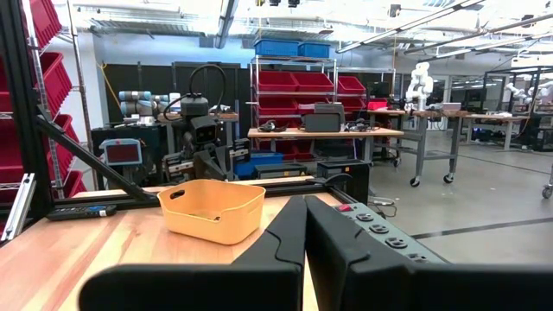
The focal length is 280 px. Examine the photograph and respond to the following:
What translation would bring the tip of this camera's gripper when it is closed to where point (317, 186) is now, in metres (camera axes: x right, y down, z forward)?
(0.103, 0.065, 0.704)

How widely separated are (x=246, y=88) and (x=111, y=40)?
269.3cm

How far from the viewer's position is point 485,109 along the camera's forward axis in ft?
17.266

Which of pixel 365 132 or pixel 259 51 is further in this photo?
pixel 259 51

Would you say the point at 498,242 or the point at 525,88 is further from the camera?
the point at 525,88

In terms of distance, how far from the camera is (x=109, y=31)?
4.730 meters

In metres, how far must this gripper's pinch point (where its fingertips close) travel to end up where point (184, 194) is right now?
0.559

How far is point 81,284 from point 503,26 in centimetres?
639.3

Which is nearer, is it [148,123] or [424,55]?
[148,123]

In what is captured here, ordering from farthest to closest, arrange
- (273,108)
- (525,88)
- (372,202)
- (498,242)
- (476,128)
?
(476,128)
(525,88)
(273,108)
(372,202)
(498,242)

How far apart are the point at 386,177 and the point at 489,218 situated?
142.4 centimetres

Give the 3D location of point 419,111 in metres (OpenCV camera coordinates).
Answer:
(1.709, -0.563, 3.381)

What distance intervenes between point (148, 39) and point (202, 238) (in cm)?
533.2

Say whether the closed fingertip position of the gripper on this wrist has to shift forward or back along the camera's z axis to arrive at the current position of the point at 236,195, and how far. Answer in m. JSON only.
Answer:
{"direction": "forward", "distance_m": 0.522}

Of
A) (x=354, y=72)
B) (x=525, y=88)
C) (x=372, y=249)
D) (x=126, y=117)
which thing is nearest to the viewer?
(x=372, y=249)

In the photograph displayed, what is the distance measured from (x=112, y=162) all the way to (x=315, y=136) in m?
1.917

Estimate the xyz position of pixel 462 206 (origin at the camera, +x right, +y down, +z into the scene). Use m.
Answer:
(1.891, 0.498, 2.854)

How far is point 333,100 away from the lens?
156.40 inches

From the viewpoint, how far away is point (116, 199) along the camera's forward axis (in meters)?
0.716

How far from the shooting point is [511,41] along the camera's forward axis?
5.189 metres

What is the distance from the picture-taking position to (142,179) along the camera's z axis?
8.417ft

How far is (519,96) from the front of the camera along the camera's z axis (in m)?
5.187

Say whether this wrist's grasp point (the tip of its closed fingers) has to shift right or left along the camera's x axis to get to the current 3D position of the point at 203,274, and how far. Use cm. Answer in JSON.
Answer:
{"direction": "left", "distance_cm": 2.0}

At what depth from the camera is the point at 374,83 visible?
14.752 ft

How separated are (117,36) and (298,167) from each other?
4324 mm

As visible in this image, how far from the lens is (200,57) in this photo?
5.081m

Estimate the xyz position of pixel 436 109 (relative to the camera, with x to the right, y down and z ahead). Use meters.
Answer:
(1.950, -0.593, 3.432)
